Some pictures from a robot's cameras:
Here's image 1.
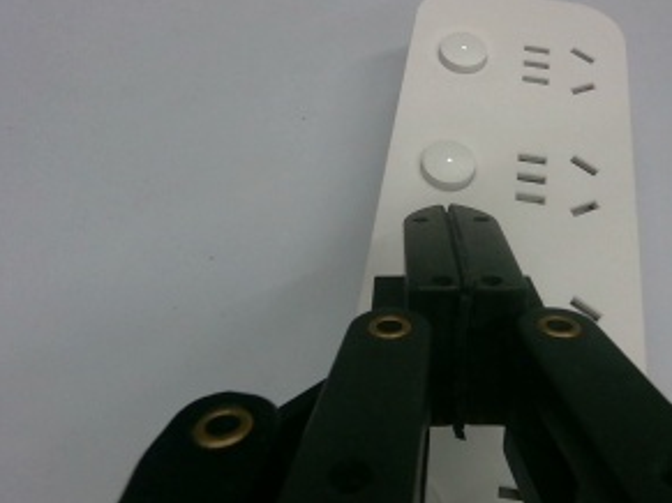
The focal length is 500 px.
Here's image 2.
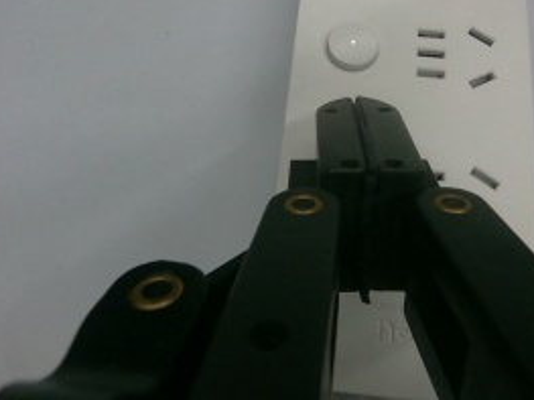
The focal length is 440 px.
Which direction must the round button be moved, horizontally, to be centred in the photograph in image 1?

left

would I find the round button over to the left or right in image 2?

right

